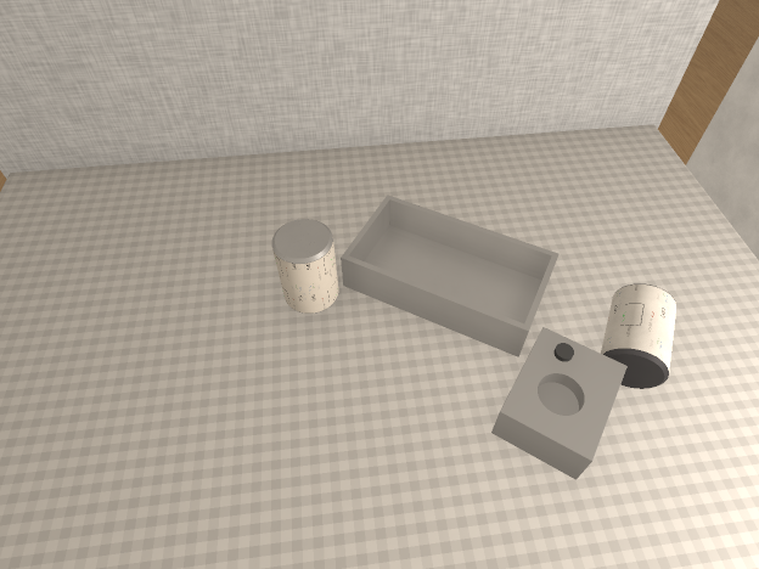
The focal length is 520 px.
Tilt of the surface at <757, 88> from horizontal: 90°
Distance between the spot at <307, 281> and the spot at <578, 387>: 33.5 cm
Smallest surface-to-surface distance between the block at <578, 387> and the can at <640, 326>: 0.5 cm
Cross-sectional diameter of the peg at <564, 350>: 2.1 cm
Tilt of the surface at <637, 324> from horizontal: 19°
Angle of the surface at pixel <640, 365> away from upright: 0°
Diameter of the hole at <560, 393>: 5.0 cm
